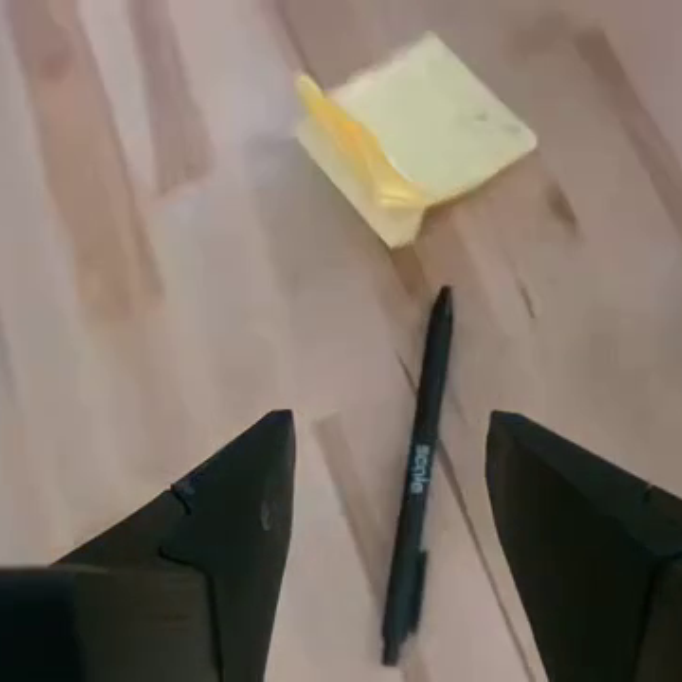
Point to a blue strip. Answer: I can't spot any blue strip.
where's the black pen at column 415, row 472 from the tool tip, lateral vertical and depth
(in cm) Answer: 2 centimetres right, 8 centimetres down and 10 centimetres forward
